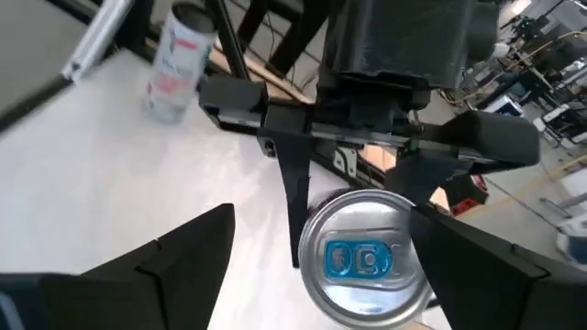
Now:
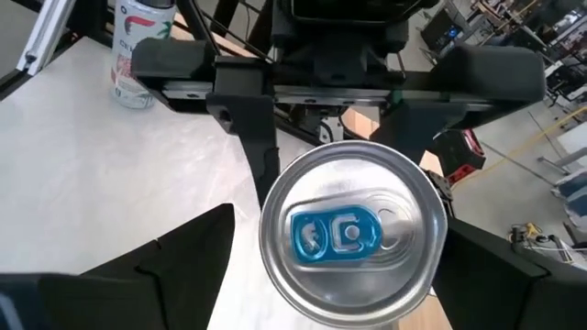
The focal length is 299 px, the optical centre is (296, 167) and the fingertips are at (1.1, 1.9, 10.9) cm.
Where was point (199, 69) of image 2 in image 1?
[255, 105]
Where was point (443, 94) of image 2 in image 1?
[453, 148]
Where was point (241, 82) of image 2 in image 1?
[287, 119]
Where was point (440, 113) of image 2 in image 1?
[449, 165]
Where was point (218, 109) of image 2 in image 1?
[265, 139]
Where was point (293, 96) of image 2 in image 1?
[326, 132]
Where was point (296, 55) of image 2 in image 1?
[334, 102]
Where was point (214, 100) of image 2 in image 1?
[264, 132]
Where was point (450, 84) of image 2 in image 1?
[460, 139]
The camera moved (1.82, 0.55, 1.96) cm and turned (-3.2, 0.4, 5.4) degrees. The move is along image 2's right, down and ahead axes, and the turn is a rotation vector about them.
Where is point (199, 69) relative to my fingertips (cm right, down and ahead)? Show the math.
Same point in image 1: (255, 105)
Lens distortion: small
Corrected for the turn = (255, 105) rotated by (3.2, -0.4, -5.4) degrees = (246, 92)
Shift in x = 246 - 199 = 47 px
Pixels from centre = 246 - 296 = -50 px
Depth = (focal length * move right - pixels from centre * move ahead) / shift = (299 * 1.82 - (-50) * 1.96) / 47 = (544.18 - (-98)) / 47 = 642.18 / 47 = 13.7 cm
Right of the camera = (x - centre x) * depth / focal length = (199 - 296) * 13.7 / 299 = -4.4 cm
Down from the camera = (y - centre y) * depth / focal length = (69 - 167) * 13.7 / 299 = -4.5 cm
From the fingertips = (right, down, depth) - fingertips = (-4.4, -4.5, 13.7) - (1.1, 1.9, 10.9) = (-5.5, -6.4, 2.8) cm
Would the fingertips close on that exact spot? no
